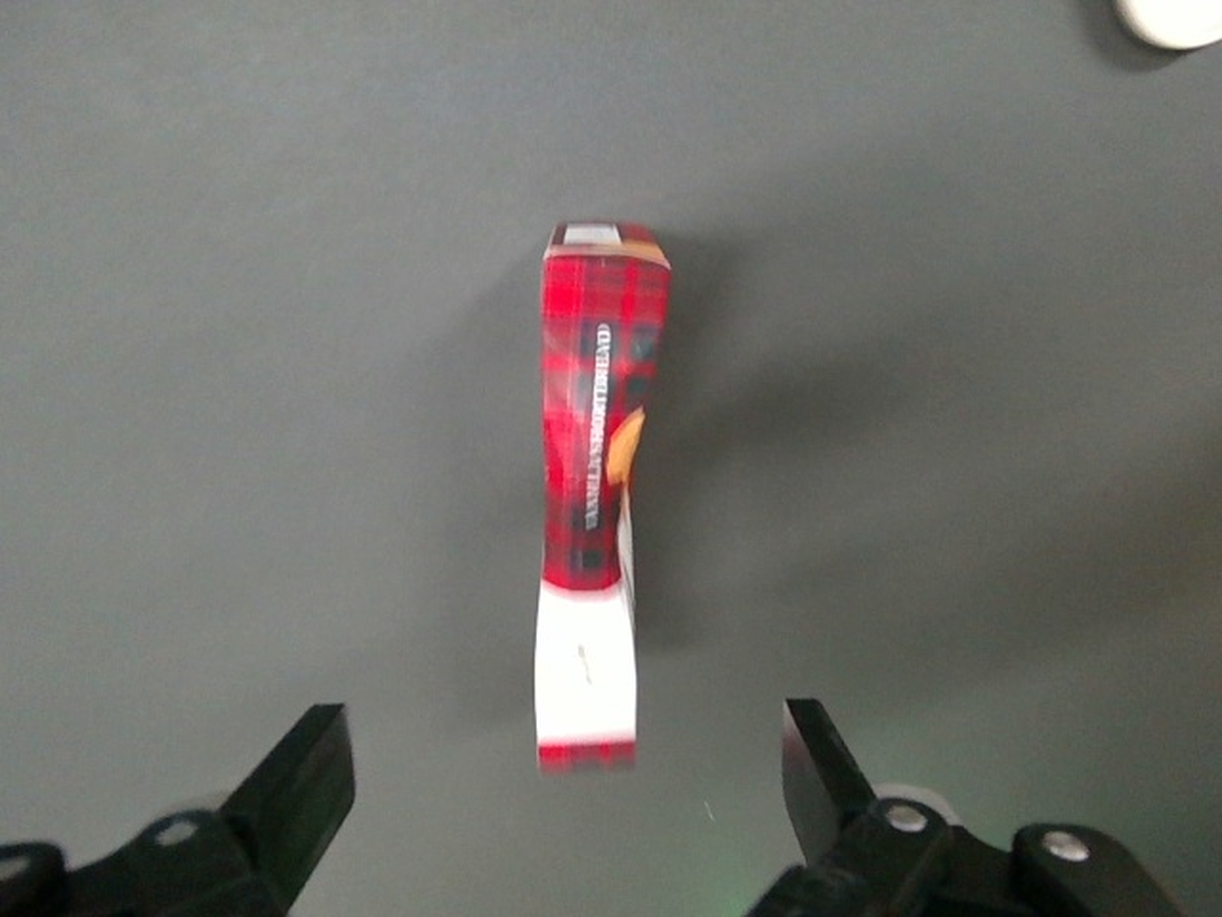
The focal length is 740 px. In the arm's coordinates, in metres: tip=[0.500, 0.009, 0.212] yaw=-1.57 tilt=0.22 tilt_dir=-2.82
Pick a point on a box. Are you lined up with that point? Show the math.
Box: pixel (596, 480)
Where the gripper would land: (559, 510)
Offset right in the image ≈ 0.013 m
Offset up in the image ≈ 0.011 m
Image right, in the arm's axes = (cos(yaw), sin(yaw)) = (cos(-1.57), sin(-1.57)) = (0.001, -1.000)
Image up, in the arm's axes = (-sin(yaw), cos(yaw)) = (1.000, 0.001)
Move = offset right × image right + offset up × image up = 0.013 × (0.001, -1.000) + 0.011 × (1.000, 0.001) = (0.011, -0.013) m
New position = tip + move = (0.500, 0.009) + (0.011, -0.013) = (0.511, -0.004) m
Length of the move = √(0.011² + (-0.013)²) = 0.017 m
Lined up (within 0.02 m)? 0.017 < 0.02, so yes
